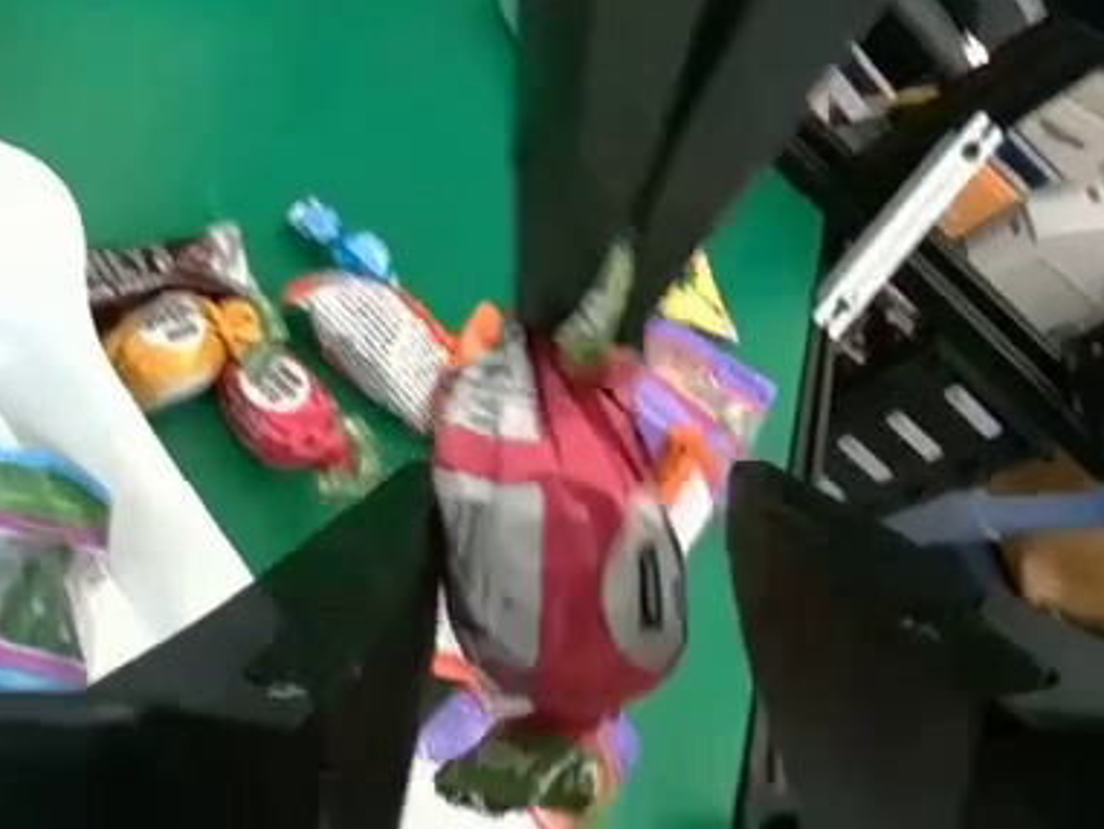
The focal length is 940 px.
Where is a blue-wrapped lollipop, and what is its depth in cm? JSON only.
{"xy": [357, 253], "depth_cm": 32.5}
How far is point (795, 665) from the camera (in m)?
0.08
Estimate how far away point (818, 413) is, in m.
0.48
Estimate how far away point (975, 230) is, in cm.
322.3
